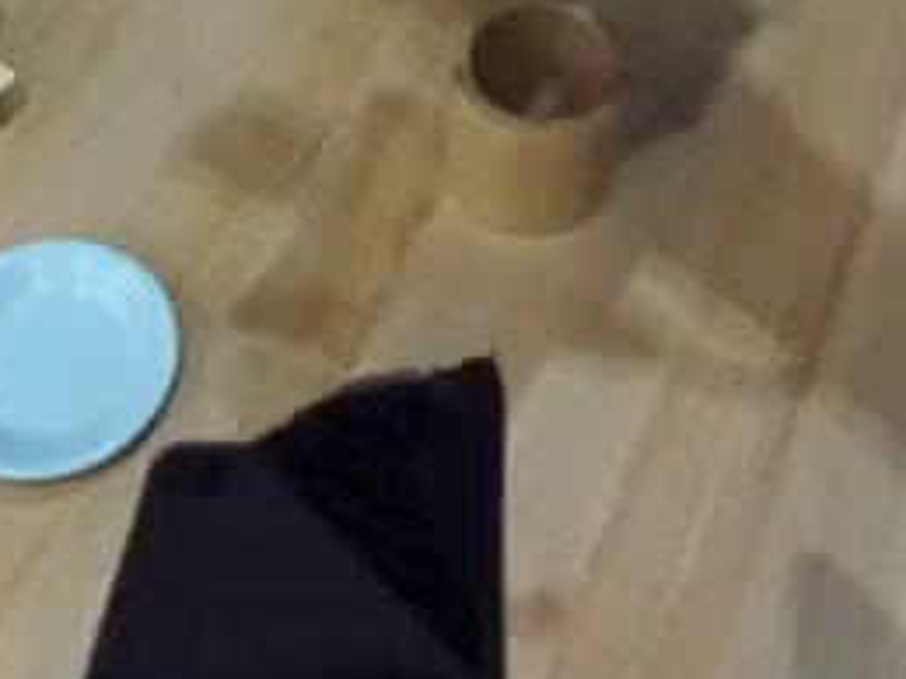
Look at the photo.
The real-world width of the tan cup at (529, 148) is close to 50 millimeters.
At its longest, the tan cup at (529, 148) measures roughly 73 millimeters.
